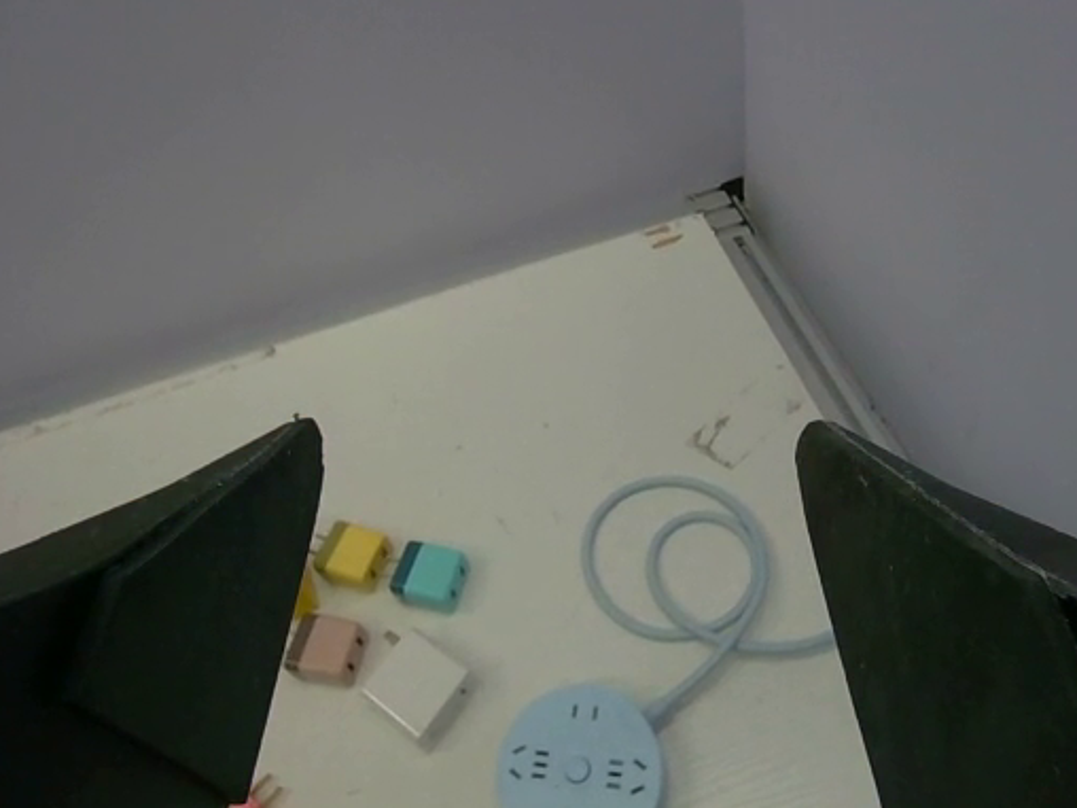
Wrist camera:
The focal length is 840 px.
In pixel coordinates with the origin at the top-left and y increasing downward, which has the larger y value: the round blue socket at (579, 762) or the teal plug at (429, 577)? The round blue socket.
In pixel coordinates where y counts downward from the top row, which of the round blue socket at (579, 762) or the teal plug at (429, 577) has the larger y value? The round blue socket.
